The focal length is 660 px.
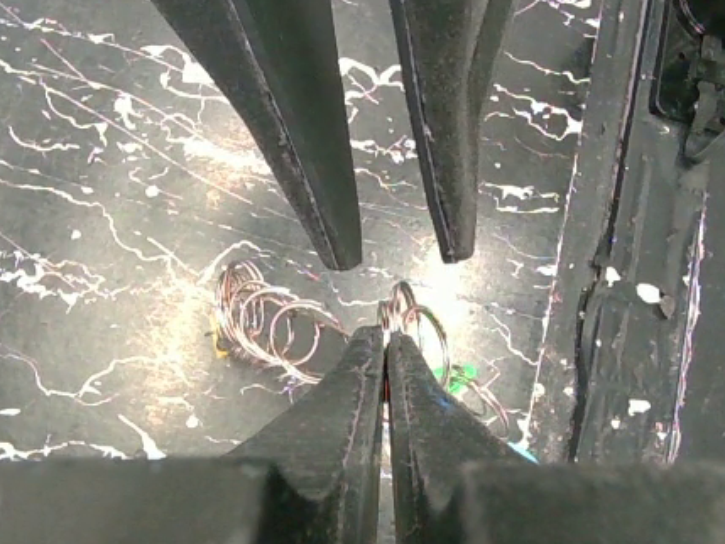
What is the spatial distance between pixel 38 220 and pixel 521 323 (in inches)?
11.63

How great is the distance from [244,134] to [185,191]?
51 mm

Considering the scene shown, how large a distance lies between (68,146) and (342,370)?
0.34 m

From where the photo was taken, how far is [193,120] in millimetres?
409

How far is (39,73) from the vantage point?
399 mm

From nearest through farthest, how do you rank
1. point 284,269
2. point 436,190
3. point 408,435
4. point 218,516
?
point 218,516 → point 408,435 → point 436,190 → point 284,269

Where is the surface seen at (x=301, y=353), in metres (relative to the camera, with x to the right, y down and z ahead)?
(-0.035, 0.048, 0.394)

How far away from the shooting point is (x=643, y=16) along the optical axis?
1.570 ft

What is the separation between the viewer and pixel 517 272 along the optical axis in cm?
42.6

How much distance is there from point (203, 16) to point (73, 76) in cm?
34.7

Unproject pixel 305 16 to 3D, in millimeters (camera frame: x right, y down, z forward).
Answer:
(-10, -43, 112)

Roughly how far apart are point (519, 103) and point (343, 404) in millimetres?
392

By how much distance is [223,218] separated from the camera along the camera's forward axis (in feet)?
1.32

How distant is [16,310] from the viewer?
0.37m

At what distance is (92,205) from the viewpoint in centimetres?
39.0

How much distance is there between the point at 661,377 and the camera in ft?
1.41

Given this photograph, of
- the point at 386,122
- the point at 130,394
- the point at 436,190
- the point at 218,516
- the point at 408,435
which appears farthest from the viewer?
the point at 386,122

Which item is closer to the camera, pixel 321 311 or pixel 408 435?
pixel 408 435

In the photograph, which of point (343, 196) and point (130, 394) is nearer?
point (343, 196)

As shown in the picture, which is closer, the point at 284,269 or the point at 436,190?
the point at 436,190

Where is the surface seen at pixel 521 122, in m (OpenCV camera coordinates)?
(0.109, -0.102, 0.446)

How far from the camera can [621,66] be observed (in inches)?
18.49

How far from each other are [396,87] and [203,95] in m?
0.12
